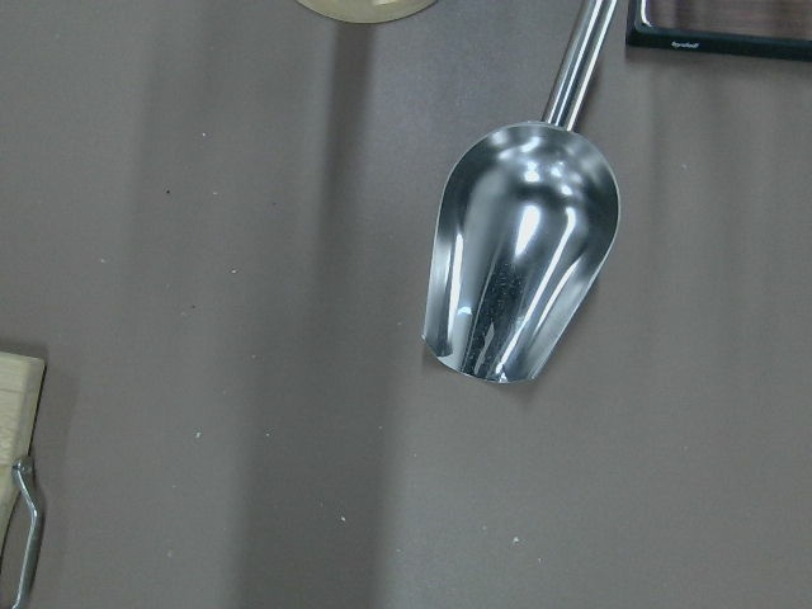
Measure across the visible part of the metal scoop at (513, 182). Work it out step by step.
Physical size ≈ 9.1 cm
Endpoints: (453, 170), (618, 203)
Size in pixels = √((618 − 453)² + (203 − 170)²) = 168 px
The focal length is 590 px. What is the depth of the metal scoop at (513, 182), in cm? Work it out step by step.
Depth = focal length × physical size / size in pixels = 590 × 9.1 / 168 = 32.0 cm
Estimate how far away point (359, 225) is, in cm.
36.8
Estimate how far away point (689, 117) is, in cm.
36.1
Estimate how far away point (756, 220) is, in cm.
35.3
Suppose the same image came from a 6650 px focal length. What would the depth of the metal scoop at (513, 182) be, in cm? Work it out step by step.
Depth = focal length × physical size / size in pixels = 6650 × 9.1 / 168 = 360.2 cm
